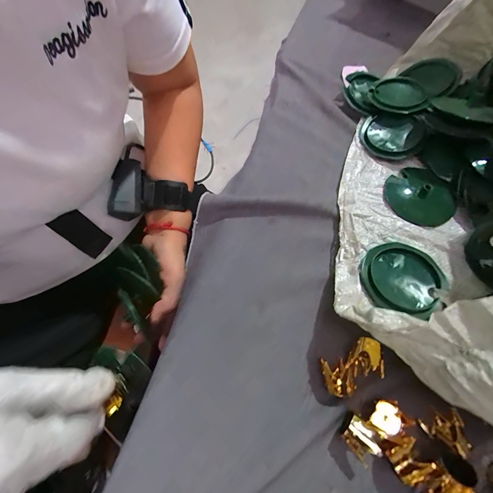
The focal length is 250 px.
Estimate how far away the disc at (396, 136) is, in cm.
31.5
